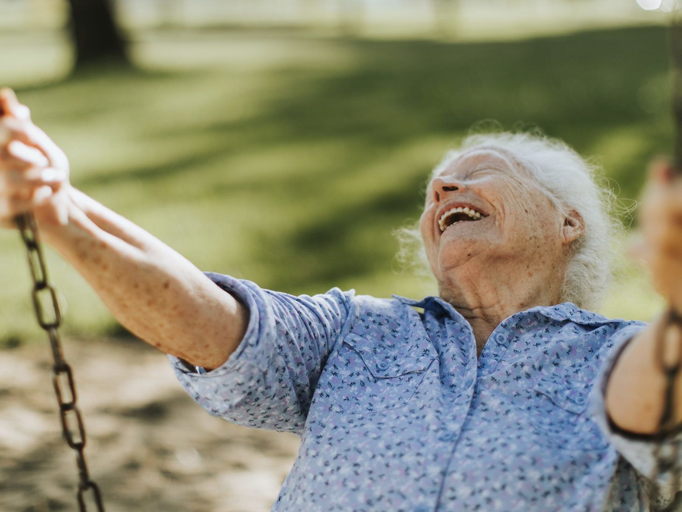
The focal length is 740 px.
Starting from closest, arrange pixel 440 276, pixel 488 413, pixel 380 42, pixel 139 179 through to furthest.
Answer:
pixel 488 413
pixel 440 276
pixel 139 179
pixel 380 42

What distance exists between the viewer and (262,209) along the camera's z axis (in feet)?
24.7

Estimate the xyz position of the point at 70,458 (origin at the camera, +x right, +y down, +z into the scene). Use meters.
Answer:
(-1.41, 1.06, 3.85)

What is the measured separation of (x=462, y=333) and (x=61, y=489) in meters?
2.32

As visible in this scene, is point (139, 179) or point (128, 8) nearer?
point (139, 179)

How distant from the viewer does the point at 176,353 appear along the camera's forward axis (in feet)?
6.20

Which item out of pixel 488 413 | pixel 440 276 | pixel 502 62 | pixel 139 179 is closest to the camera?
pixel 488 413

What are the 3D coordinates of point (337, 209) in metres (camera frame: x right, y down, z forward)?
(-0.03, -0.47, 7.53)

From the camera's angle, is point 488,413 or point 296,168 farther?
point 296,168

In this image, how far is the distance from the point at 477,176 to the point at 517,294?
451mm

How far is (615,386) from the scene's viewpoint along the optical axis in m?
1.61

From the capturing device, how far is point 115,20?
1484cm

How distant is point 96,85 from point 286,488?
41.6 feet

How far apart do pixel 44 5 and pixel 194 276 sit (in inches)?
1648

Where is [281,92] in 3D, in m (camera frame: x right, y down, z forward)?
(-1.00, -2.72, 12.34)

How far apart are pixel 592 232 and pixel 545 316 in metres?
0.59

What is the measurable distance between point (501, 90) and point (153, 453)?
877cm

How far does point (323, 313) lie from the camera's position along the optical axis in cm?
223

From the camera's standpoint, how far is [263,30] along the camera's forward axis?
2544 cm

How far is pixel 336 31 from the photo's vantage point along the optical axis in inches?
923

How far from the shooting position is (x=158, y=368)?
4.96 metres

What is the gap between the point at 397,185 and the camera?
7.96m
